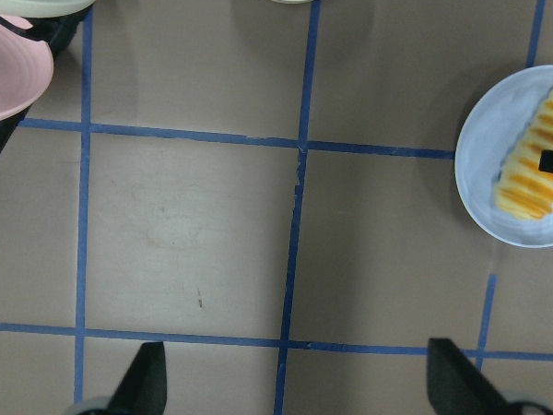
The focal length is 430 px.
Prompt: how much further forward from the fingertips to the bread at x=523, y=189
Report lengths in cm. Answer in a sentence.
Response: The remaining forward travel before the fingers are even with the bread at x=523, y=189 is 29.9 cm.

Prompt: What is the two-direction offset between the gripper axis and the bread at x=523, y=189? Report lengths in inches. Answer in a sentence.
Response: The sideways and vertical offset from the gripper's axis to the bread at x=523, y=189 is 10.4 in right and 1.2 in up.

